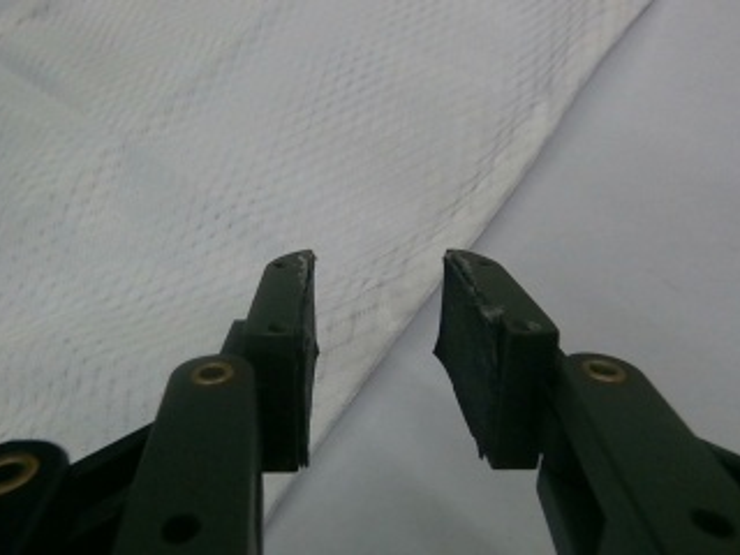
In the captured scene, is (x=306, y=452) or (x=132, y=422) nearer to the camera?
(x=306, y=452)

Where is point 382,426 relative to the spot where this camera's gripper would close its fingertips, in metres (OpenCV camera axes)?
(-0.001, 0.037, 0.035)

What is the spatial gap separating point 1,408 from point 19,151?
0.124 metres

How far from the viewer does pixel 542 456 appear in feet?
0.246

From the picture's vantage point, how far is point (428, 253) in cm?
17.3

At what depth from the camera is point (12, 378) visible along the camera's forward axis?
16.9 cm

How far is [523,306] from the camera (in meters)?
0.081

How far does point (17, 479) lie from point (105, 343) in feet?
0.416

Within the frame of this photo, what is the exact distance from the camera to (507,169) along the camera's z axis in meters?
0.185

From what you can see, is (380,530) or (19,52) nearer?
(380,530)

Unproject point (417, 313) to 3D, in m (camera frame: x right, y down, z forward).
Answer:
(0.015, 0.012, 0.163)

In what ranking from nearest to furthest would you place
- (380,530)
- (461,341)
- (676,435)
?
(676,435), (461,341), (380,530)

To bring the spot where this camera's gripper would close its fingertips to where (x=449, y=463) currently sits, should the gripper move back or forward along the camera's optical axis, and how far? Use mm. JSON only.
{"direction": "forward", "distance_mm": 28}

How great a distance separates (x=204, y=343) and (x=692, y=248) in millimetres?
160

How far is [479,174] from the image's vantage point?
18.5cm

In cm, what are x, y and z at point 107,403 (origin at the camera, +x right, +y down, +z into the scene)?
(-8.6, 4.1, 16.0)

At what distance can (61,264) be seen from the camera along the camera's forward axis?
0.191m

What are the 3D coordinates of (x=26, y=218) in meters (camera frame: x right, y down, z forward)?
(-0.144, -0.025, 0.204)

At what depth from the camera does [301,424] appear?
0.077m

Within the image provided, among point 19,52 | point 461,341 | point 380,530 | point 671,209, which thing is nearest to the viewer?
point 461,341

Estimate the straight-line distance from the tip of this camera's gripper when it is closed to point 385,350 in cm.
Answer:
4.9

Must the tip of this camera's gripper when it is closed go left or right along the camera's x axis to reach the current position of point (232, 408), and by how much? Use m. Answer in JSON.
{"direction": "left", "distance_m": 0.022}

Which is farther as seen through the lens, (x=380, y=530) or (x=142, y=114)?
(x=142, y=114)

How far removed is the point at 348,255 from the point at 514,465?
108mm

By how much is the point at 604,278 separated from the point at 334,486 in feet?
0.342

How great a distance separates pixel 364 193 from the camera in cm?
18.8

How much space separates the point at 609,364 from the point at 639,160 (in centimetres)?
13.4
